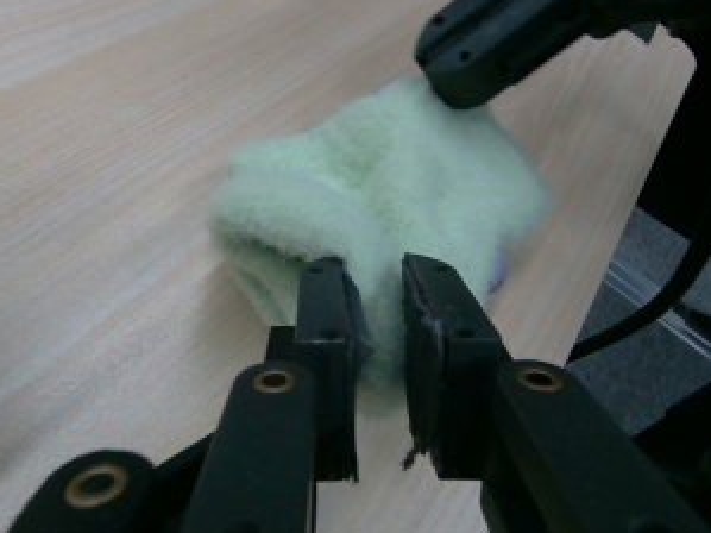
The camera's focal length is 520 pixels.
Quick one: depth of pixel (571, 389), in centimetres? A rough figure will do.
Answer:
6 cm
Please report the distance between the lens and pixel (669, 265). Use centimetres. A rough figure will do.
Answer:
130 cm
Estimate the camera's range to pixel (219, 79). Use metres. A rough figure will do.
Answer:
0.19 m
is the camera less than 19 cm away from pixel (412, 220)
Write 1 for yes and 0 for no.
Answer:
1
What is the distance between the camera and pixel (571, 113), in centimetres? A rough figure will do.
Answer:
25 cm
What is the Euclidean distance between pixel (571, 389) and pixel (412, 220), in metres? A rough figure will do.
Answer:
0.07 m
